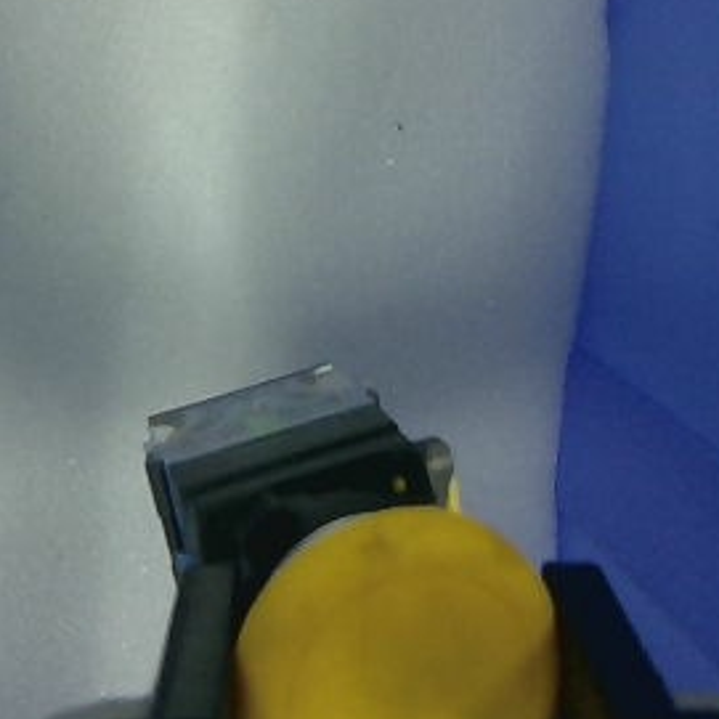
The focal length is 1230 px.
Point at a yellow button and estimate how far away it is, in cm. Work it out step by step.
Location: (401, 643)
Endpoints: (237, 668), (555, 668)
Size in the image = 555 - 237 = 318 px
Actual size ~ 3.4 cm
Depth = focal length * actual size / size in the image = 1230 * 3.4 / 318 = 13.2 cm
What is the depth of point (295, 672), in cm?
12.8
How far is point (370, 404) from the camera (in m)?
0.175
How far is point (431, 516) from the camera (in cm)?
13.7
